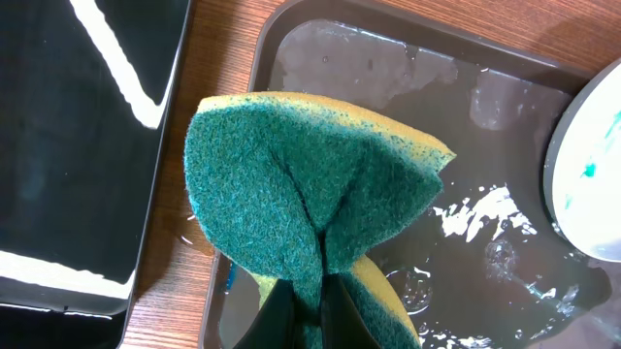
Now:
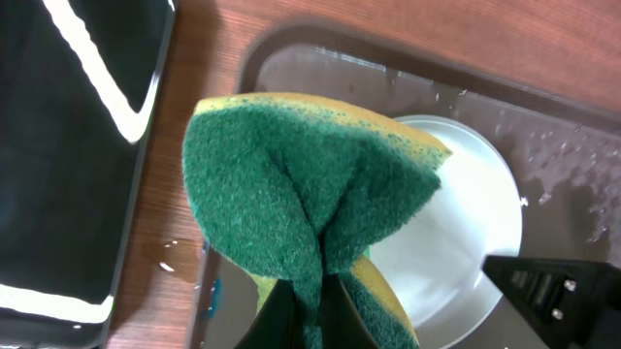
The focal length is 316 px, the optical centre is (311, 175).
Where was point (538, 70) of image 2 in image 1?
[567, 45]
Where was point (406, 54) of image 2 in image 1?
[427, 29]
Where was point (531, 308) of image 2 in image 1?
moved
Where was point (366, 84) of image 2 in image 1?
[385, 60]
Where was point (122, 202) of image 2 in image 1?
[144, 175]
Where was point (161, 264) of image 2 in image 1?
[181, 236]
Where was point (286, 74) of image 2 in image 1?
[305, 49]
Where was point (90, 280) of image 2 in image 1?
[115, 250]
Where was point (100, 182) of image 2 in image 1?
[123, 156]
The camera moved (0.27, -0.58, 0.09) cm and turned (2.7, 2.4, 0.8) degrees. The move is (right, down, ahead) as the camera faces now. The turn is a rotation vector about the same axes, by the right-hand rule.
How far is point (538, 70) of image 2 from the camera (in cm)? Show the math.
In image 1: (567, 45)
Lens distortion: small
Without the rotation = (567, 45) rotated by (-2.7, -2.4, -0.8) degrees = (540, 63)
Disparity in y = 63 − 70 = -7 px, too small to triangulate
Depth ≈ 25.9 cm
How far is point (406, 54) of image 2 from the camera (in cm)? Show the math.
In image 1: (427, 29)
Lens distortion: small
Without the rotation = (427, 29) rotated by (-2.7, -2.4, -0.8) degrees = (408, 47)
Disparity in y = 47 − 54 = -7 px, too small to triangulate
Depth ≈ 22.7 cm
